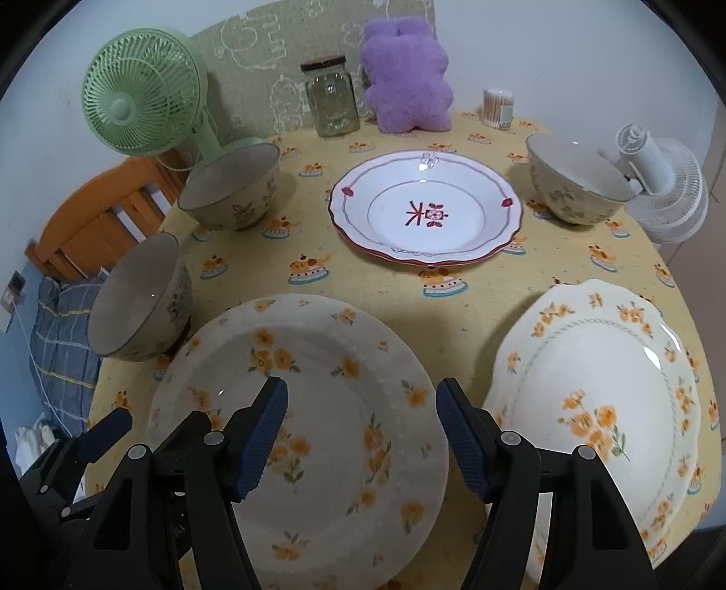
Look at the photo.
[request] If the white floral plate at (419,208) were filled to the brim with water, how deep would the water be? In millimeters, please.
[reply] approx. 27mm
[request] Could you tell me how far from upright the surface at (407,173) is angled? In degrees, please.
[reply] approx. 43°
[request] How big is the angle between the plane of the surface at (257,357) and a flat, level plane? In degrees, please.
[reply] approx. 36°
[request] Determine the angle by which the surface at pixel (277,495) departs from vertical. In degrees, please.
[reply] approx. 87°
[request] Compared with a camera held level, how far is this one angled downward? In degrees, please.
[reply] approx. 55°
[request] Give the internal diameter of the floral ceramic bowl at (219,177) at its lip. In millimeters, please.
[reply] approx. 115mm
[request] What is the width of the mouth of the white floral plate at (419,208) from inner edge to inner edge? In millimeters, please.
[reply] approx. 161mm
